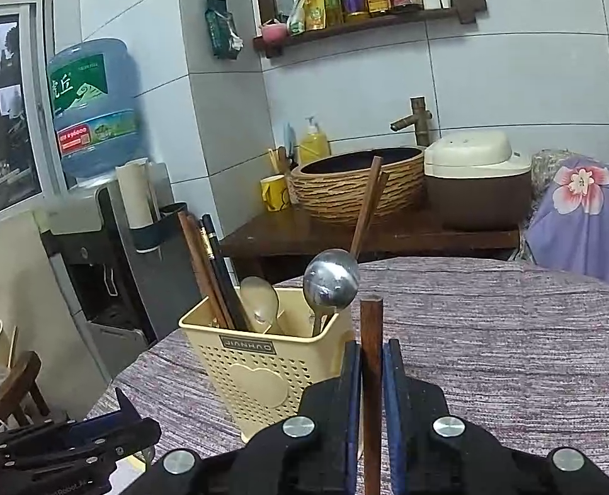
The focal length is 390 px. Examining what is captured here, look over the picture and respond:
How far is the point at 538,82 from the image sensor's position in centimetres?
94.4

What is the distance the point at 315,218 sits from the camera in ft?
3.342

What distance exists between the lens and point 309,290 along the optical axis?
0.296 metres

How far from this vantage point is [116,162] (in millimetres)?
1009

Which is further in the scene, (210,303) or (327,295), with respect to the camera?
(210,303)

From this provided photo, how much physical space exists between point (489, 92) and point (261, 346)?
1099 mm

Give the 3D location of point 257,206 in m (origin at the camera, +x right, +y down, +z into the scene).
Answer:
(-0.158, -0.134, 1.279)

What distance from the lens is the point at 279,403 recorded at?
1.020 ft

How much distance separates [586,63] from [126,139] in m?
1.390

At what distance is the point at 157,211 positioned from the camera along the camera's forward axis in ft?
3.200

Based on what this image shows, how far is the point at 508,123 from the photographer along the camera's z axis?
1036 millimetres

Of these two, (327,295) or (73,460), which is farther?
(327,295)

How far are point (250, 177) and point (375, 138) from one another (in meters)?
0.431

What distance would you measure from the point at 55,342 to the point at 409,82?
1405 mm

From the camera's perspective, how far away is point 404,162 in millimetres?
867

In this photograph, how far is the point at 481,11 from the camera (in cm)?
93.2

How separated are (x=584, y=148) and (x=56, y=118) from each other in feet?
5.229

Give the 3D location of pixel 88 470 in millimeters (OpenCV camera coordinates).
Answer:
(-112, 106, 145)

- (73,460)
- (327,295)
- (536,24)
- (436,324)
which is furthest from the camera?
(536,24)

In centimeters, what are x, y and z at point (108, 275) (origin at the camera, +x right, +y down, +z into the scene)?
(-57.0, 7.6, 101.6)

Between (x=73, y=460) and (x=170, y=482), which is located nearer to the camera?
(x=170, y=482)

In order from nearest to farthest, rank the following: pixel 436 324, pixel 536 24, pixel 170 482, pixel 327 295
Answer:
pixel 170 482 < pixel 327 295 < pixel 436 324 < pixel 536 24

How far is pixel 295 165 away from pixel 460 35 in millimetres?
692
